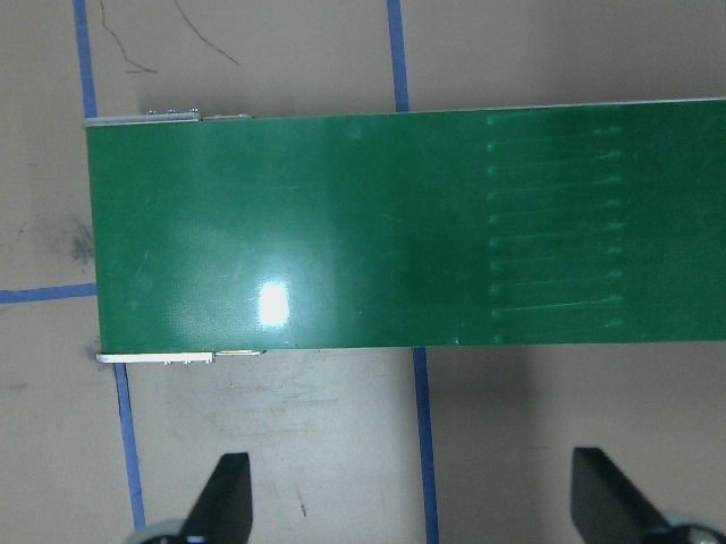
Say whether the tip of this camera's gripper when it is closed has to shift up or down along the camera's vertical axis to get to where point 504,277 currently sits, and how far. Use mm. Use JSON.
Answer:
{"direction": "up", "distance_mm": 55}

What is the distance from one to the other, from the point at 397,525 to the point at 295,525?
83 mm

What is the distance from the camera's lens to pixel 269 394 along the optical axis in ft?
1.38

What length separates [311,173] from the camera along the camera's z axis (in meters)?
0.34

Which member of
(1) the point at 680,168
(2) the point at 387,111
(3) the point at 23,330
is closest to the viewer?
(1) the point at 680,168

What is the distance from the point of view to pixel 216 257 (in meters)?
0.34

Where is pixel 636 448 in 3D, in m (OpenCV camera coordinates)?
(0.209, 0.138, 0.406)

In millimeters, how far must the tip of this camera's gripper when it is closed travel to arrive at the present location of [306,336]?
192

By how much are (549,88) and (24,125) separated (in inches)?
16.12

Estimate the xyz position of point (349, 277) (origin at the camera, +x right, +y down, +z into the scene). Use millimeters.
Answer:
(-12, 4, 341)

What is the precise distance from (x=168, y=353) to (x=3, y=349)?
185 millimetres

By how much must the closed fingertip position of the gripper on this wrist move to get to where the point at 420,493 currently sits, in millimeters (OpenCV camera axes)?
(30, 119, 258)

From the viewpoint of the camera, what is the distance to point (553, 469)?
41.1 cm

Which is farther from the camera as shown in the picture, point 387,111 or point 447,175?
point 387,111

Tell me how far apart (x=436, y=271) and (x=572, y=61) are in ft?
0.64

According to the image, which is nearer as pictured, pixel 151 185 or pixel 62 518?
pixel 151 185

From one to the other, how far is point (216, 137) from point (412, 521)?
32.7 centimetres

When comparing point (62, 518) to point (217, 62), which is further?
point (62, 518)

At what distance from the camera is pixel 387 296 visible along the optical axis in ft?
1.12

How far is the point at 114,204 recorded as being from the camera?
0.34 metres

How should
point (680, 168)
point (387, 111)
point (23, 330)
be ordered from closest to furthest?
point (680, 168)
point (387, 111)
point (23, 330)

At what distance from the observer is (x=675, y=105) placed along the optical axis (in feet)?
1.06

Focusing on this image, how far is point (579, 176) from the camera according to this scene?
1.079 ft

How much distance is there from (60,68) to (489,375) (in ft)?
1.35

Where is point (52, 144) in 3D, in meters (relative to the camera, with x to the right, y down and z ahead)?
(-0.250, -0.101, 0.415)

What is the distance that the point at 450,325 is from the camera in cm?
33.9

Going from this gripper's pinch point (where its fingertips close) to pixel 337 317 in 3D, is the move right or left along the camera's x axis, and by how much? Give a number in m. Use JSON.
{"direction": "left", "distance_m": 0.032}
